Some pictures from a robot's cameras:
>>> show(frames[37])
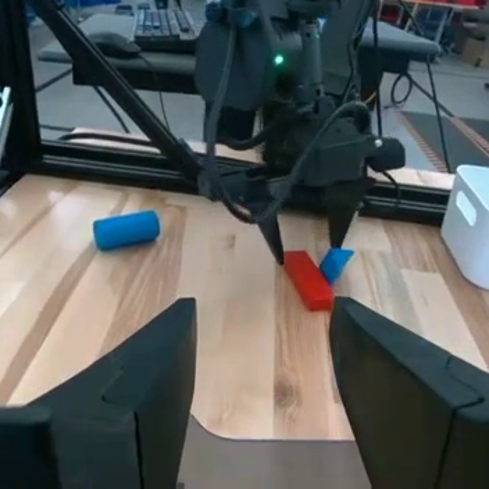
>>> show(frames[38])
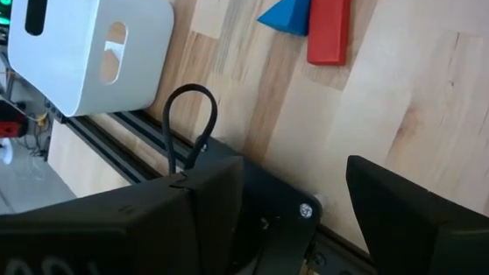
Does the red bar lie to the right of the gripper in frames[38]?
yes
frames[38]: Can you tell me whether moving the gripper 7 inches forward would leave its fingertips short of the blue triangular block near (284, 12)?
no
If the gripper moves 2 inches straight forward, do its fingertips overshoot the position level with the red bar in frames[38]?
no
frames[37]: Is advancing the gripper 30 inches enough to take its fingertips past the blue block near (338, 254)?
yes
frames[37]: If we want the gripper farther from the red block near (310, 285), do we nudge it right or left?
left
